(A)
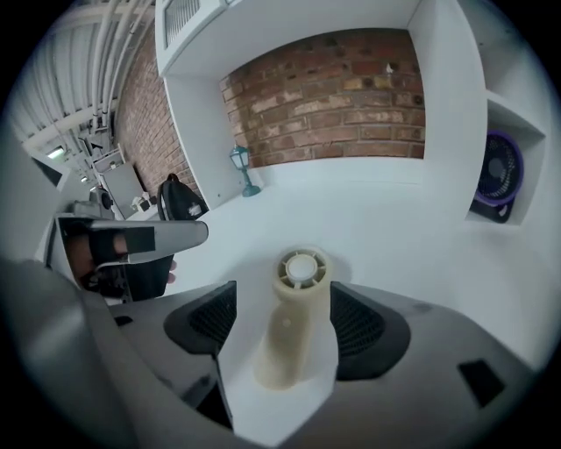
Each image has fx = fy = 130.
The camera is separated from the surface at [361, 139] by 40 cm.
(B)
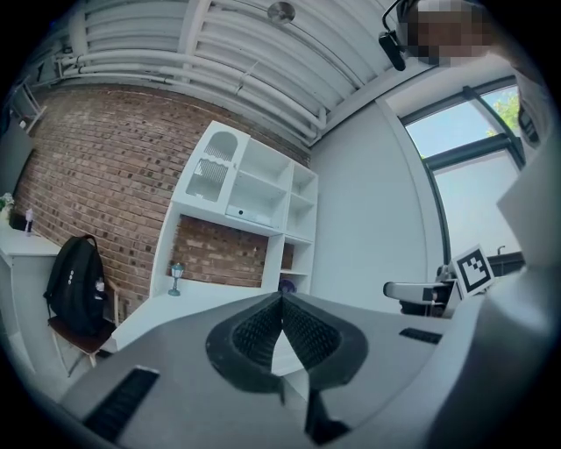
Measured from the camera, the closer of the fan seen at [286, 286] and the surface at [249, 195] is the fan seen at [286, 286].
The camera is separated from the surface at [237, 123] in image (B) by 126 cm.
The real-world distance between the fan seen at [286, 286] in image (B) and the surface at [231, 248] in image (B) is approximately 52 cm.
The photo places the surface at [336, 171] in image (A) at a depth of 43 cm.
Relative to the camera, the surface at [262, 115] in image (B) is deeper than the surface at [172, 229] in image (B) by 56 cm.
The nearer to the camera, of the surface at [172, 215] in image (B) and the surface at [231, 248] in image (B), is the surface at [172, 215] in image (B).
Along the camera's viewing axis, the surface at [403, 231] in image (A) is 19 cm out.
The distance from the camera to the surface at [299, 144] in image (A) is 51 cm.
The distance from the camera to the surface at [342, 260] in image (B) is 100 cm.
